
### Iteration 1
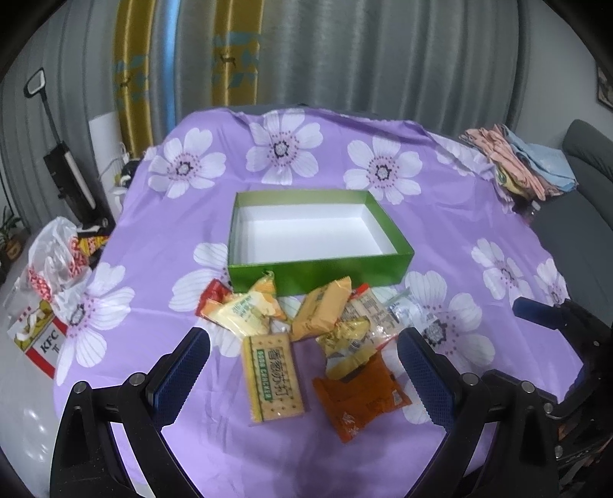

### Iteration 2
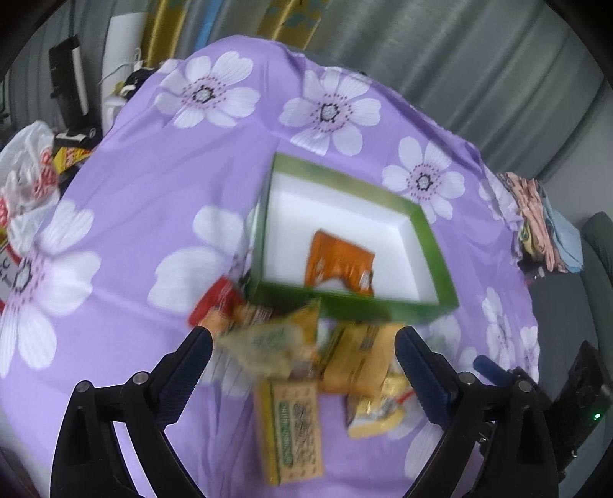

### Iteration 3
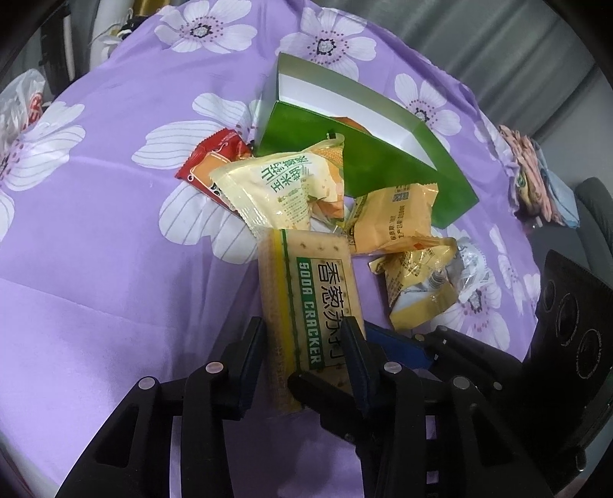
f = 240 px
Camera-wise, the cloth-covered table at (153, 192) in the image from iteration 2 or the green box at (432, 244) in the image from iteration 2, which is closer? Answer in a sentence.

Comparing how far the cloth-covered table at (153, 192) in the image from iteration 2 and the green box at (432, 244) in the image from iteration 2 are from the camera, the nearer is the cloth-covered table.

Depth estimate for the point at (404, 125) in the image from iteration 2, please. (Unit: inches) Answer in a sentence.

From where the picture was taken, the point at (404, 125) in the image from iteration 2 is about 18.1 inches away.


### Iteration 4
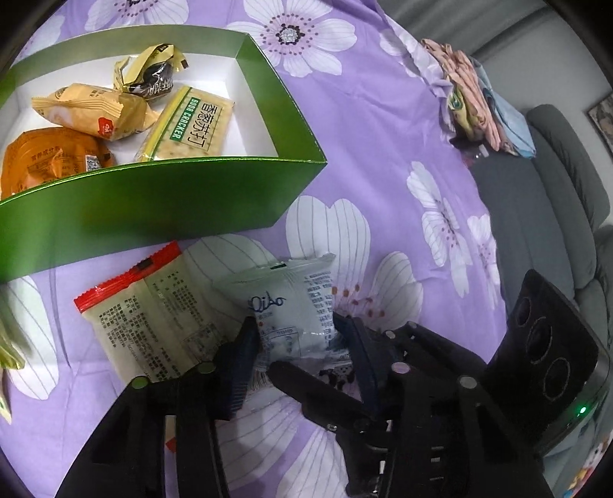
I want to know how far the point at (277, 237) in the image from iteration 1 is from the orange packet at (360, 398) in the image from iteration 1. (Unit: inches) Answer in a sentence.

The actual distance between the point at (277, 237) in the image from iteration 1 and the orange packet at (360, 398) in the image from iteration 1 is close to 12.5 inches.

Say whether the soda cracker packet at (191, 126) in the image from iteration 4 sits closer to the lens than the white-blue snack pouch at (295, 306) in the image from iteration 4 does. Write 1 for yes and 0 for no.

0


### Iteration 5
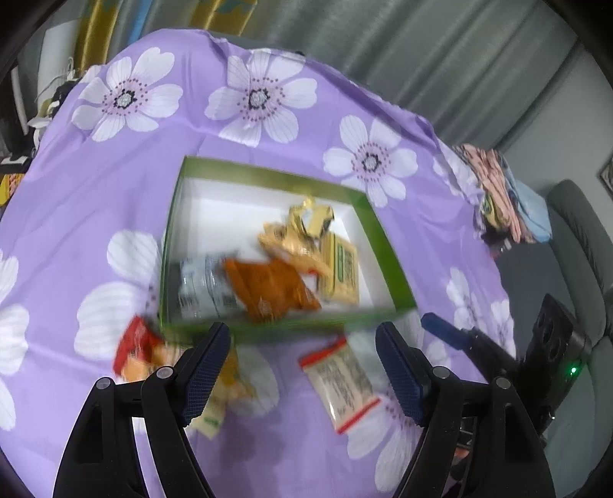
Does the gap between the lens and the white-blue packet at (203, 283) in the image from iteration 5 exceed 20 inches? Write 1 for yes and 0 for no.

0

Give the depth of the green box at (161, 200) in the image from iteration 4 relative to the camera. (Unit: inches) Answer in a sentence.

In camera coordinates, the green box at (161, 200) in the image from iteration 4 has a depth of 3.3 inches.

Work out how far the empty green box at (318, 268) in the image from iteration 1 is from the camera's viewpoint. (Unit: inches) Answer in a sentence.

Looking through the camera, the empty green box at (318, 268) in the image from iteration 1 is about 12.1 inches away.

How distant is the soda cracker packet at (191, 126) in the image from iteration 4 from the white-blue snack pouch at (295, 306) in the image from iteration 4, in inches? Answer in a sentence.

The vector from the white-blue snack pouch at (295, 306) in the image from iteration 4 to the soda cracker packet at (191, 126) in the image from iteration 4 has a length of 5.6 inches.

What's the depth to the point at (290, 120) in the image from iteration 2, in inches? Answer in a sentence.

The point at (290, 120) in the image from iteration 2 sits 18.1 inches from the camera.

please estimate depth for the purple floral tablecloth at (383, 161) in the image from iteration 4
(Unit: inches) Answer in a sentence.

The image puts the purple floral tablecloth at (383, 161) in the image from iteration 4 at a depth of 11.3 inches.

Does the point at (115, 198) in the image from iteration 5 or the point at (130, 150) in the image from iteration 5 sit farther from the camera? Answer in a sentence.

Ranking the point at (115, 198) in the image from iteration 5 and the point at (130, 150) in the image from iteration 5 by depth, the farther comes out as the point at (130, 150) in the image from iteration 5.

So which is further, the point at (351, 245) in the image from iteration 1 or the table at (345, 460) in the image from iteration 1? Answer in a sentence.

Of the point at (351, 245) in the image from iteration 1 and the table at (345, 460) in the image from iteration 1, the more remote from the camera is the point at (351, 245) in the image from iteration 1.

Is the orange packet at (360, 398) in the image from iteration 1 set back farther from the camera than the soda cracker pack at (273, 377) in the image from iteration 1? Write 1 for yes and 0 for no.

0

